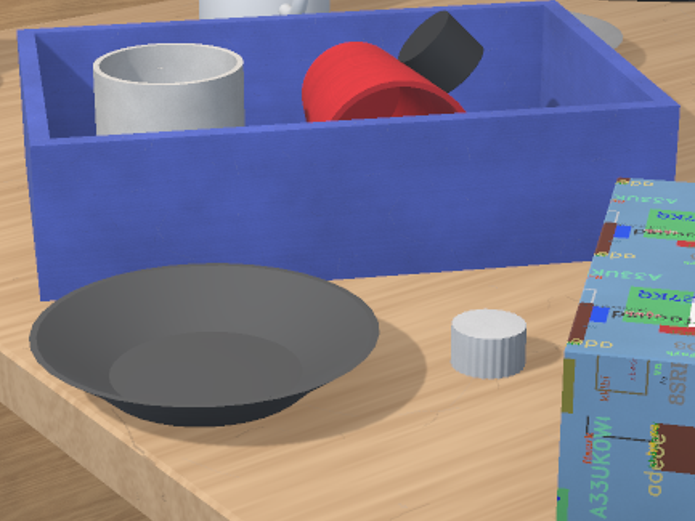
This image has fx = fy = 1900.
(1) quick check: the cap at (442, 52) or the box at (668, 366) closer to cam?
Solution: box
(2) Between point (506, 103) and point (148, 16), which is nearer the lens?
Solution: point (506, 103)
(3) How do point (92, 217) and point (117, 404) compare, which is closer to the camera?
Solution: point (117, 404)
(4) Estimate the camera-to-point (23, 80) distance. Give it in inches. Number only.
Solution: 36.5
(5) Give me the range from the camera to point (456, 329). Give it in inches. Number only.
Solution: 31.1
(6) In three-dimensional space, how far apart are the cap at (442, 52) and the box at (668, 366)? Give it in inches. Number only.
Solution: 13.8
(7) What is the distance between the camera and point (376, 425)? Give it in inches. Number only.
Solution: 29.5
